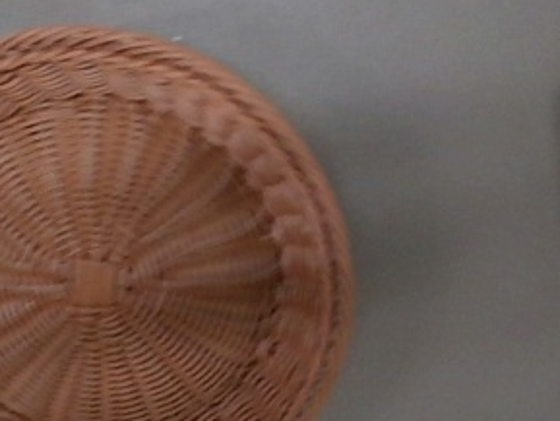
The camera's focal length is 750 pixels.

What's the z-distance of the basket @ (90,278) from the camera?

44.7 cm

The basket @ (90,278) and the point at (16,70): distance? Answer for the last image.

13.2 cm

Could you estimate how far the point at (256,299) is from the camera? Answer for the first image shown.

45.7 cm

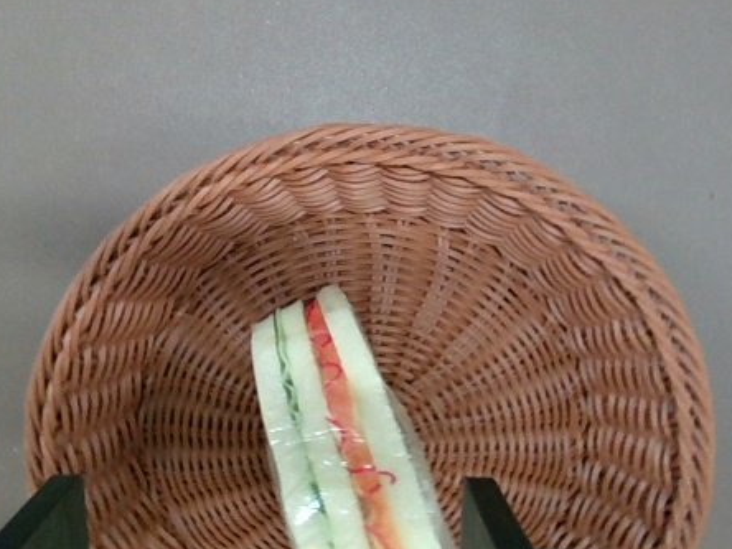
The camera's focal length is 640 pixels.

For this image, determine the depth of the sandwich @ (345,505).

23.0 cm

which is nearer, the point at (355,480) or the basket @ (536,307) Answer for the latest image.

the point at (355,480)

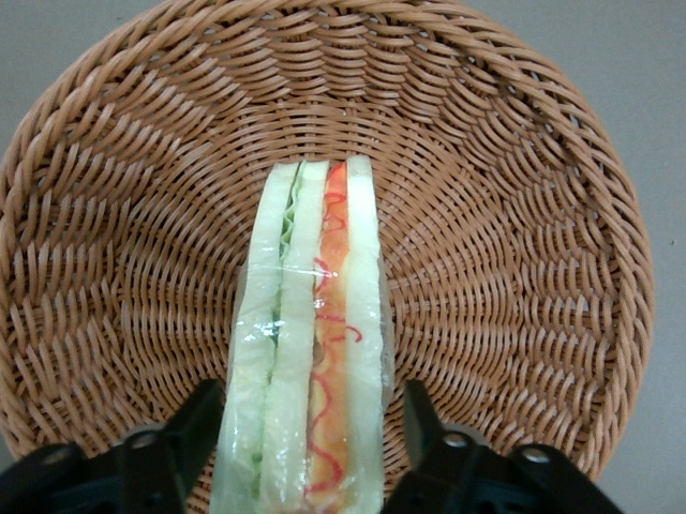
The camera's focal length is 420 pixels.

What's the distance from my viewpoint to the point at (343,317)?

14.5 cm

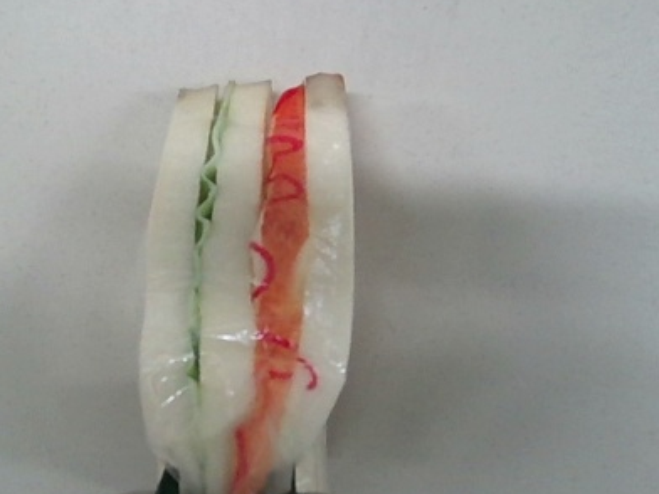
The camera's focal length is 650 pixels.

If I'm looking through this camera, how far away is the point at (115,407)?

22.8 cm

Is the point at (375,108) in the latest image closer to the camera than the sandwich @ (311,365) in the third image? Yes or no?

no

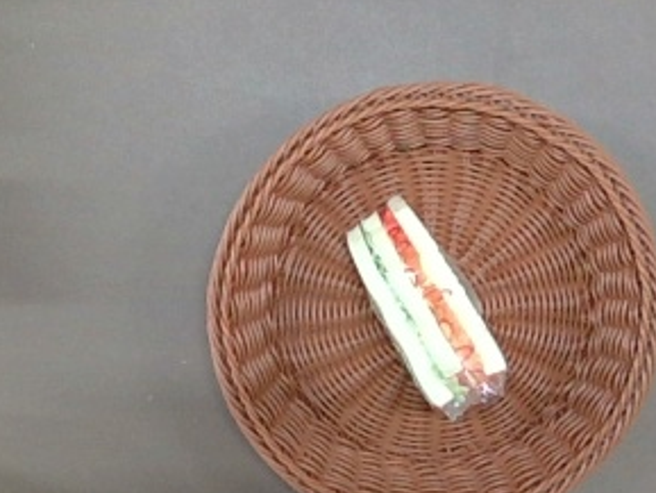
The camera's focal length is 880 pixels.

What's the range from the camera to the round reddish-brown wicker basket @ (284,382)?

60.9 cm

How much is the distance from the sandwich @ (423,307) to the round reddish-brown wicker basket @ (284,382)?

13.3 cm

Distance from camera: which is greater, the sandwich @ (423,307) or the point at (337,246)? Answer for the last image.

the point at (337,246)

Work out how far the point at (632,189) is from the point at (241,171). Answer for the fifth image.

26.0 cm

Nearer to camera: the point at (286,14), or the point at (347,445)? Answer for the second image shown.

the point at (347,445)

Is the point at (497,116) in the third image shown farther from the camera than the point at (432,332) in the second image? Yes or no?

no

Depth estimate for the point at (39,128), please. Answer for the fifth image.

62.6 cm

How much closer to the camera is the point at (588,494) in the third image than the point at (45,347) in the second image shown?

16.7 cm

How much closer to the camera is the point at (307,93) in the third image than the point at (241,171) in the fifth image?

42.0 cm

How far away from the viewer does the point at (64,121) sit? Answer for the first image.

42.6 cm

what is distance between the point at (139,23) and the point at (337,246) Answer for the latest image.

20.1 cm

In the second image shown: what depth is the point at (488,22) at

29.7 cm

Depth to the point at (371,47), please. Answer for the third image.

17.7 cm

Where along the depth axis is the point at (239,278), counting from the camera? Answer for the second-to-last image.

13.0 cm

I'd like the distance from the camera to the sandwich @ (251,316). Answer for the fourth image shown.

12.7 cm

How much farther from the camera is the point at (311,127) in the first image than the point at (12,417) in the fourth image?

22.5 cm

